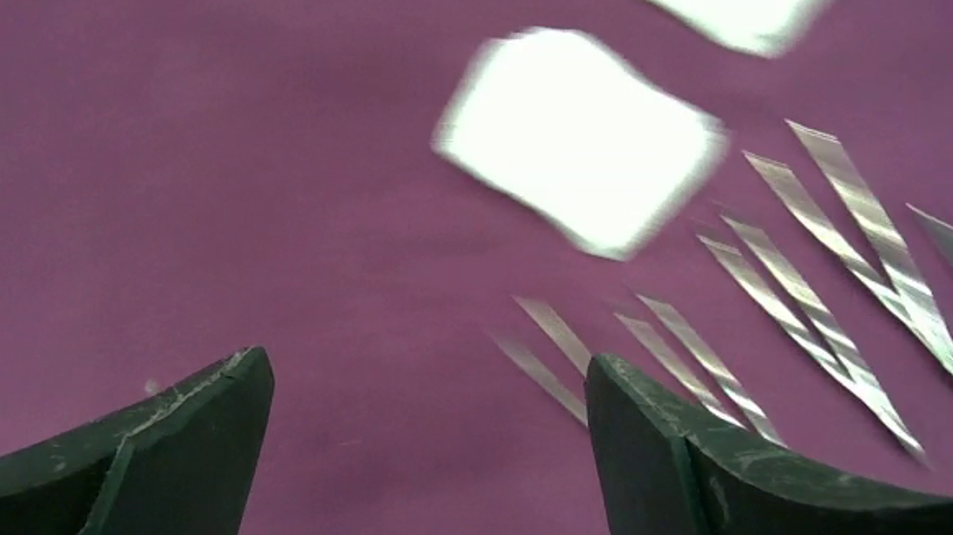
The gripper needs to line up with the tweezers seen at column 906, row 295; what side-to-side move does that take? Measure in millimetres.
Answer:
right 151 millimetres
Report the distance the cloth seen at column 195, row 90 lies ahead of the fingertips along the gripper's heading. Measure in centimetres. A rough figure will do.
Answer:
13 centimetres
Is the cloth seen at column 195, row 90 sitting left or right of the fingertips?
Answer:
left
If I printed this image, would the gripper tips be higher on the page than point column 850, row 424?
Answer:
yes
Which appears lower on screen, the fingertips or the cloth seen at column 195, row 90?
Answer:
the fingertips
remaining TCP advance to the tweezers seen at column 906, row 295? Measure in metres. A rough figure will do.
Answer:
0.05 metres
